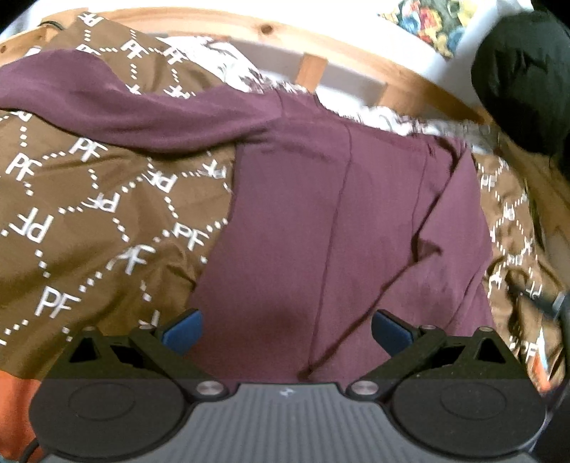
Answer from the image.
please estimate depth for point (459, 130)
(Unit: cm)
About 44.4 cm from the camera.
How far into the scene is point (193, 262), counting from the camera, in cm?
Estimated at 21.2 cm.
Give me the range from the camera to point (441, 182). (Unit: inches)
It's about 14.4 in away.
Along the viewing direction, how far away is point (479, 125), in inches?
Roughly 17.2 in from the viewpoint.
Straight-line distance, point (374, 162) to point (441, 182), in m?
Somewhere around 0.126 m.
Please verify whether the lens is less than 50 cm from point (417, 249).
Yep
